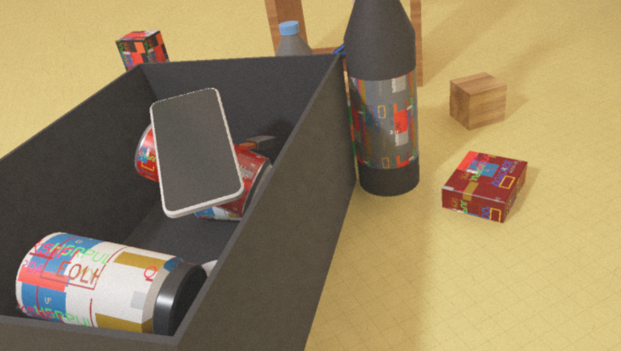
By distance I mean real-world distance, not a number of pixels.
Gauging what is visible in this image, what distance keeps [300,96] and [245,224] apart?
11.74 inches

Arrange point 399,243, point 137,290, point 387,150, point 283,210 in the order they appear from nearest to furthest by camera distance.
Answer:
point 137,290, point 283,210, point 399,243, point 387,150

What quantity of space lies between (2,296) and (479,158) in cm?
50.5

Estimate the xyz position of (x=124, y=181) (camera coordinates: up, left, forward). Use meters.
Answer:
(-0.007, 0.221, 0.571)

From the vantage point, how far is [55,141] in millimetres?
473

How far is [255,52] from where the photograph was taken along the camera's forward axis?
1.11 metres

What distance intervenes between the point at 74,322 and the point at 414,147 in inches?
14.96

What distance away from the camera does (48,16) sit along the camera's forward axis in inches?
72.79

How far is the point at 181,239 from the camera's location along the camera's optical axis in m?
0.56

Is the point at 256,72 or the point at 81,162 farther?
the point at 256,72

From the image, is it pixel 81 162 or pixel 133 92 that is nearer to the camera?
pixel 81 162

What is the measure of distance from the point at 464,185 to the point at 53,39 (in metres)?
1.46

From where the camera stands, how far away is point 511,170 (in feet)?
1.75

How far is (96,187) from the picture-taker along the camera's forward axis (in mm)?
528

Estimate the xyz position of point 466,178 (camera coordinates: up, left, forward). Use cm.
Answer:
(-0.3, -17.6, 53.2)

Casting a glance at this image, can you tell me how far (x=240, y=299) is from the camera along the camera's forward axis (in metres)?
0.29

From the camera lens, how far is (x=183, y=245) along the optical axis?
1.805 feet

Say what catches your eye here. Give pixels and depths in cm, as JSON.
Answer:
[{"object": "plug", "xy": [258, 143], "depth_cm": 47.7}, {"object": "phone", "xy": [195, 153], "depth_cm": 43.0}, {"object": "cube", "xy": [477, 101], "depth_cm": 65.1}, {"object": "jar", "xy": [106, 285], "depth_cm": 32.8}]
